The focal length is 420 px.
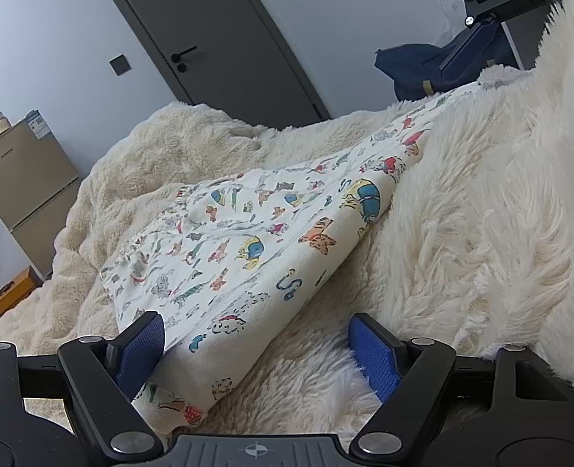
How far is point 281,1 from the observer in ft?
7.123

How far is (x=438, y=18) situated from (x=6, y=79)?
6.805 ft

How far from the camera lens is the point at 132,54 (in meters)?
1.935

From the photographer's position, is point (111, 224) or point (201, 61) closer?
point (111, 224)

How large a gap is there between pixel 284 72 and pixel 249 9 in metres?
0.447

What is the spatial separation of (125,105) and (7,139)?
717 millimetres

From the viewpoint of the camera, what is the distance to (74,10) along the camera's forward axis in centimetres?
174.4

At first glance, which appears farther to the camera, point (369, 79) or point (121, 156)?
point (369, 79)

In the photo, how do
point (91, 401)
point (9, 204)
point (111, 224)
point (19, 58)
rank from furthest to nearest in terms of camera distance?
point (19, 58) → point (9, 204) → point (111, 224) → point (91, 401)

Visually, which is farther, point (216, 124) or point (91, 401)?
point (216, 124)

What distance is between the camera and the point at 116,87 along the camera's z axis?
191.2 cm

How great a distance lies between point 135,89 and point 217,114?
1.385m

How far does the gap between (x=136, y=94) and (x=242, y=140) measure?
150.0 centimetres

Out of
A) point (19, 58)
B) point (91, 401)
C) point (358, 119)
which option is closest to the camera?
point (91, 401)

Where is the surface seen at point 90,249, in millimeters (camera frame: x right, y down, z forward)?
(-370, 31, 730)

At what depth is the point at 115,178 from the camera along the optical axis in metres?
0.758

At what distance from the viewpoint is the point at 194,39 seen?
2097 mm

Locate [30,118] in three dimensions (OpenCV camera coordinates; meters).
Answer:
(-1.016, -0.456, 1.394)

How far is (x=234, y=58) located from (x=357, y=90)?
73.1 centimetres

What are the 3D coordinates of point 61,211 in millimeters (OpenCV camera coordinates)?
(-895, -82, 1495)

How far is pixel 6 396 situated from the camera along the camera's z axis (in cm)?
6.3

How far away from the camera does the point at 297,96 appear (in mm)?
2444

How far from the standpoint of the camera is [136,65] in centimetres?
195.2
